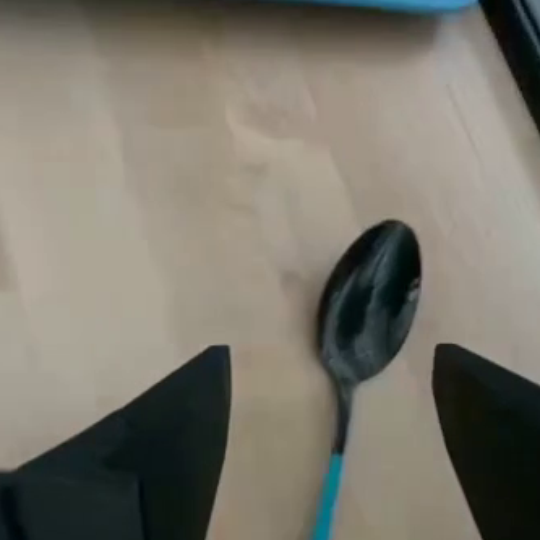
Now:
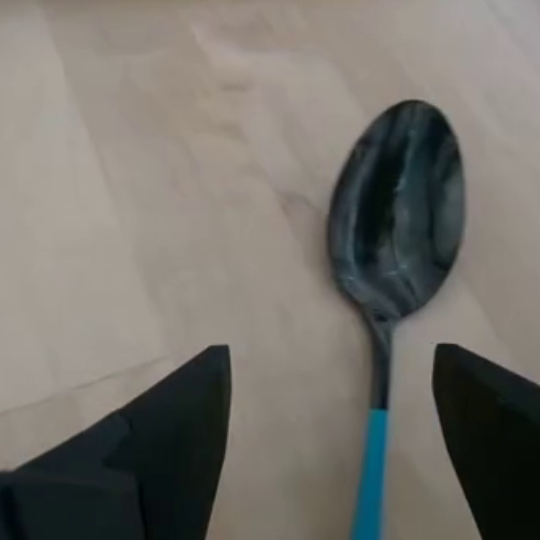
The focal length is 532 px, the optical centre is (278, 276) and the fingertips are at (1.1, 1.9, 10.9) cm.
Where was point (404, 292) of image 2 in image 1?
[364, 362]
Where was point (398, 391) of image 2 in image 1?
[351, 440]
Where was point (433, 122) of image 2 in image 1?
[406, 239]
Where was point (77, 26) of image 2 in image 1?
[132, 100]
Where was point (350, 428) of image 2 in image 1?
[311, 472]
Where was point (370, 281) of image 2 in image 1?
[342, 352]
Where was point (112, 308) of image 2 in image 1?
[151, 359]
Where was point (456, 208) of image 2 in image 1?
[412, 305]
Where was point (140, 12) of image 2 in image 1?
[183, 87]
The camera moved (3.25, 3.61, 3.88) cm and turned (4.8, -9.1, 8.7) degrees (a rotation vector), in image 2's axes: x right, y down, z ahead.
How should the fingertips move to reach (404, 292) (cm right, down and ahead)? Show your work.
In image 1: (364, 362)
Lens distortion: small
Without the rotation = (364, 362) rotated by (-4.8, 9.1, -8.7) degrees = (472, 391)
Disparity in y = 391 − 292 = 99 px
Pixels from centre = 391 − 276 = 115 px
Depth = (focal length × move down − pixels from centre × move ahead) / disparity = (532 × 3.61 − 115 × 3.88) / 99 = (1920.52 − 446.2) / 99 = 1474.32 / 99 = 14.9 cm
Right of the camera = (x − centre x) × depth / focal length = (404 − 278) × 14.9 / 532 = 3.5 cm
Down from the camera = (y − centre y) × depth / focal length = (292 − 276) × 14.9 / 532 = 0.4 cm
Offset = (right, down, depth) − fingertips = (3.5, 0.4, 14.9) − (1.1, 1.9, 10.9) = (2.4, -1.5, 4.0) cm
Is that point where the fingertips would close? no
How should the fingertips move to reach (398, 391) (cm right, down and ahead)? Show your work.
In image 1: (351, 440)
Lens distortion: small
Without the rotation = (351, 440) rotated by (-4.8, 9.1, -8.7) degrees = (473, 477)
Disparity in y = 477 − 391 = 86 px
Pixels from centre = 477 − 276 = 201 px
Depth = (focal length × move down − pixels from centre × move ahead) / disparity = (532 × 3.61 − 201 × 3.88) / 86 = (1920.52 − 779.88) / 86 = 1140.64 / 86 = 13.3 cm
Right of the camera = (x − centre x) × depth / focal length = (398 − 278) × 13.3 / 532 = 3.0 cm
Down from the camera = (y − centre y) × depth / focal length = (391 − 276) × 13.3 / 532 = 2.9 cm
Offset = (right, down, depth) − fingertips = (3.0, 2.9, 13.3) − (1.1, 1.9, 10.9) = (1.9, 1.0, 2.4) cm
Is that point where the fingertips would close? no
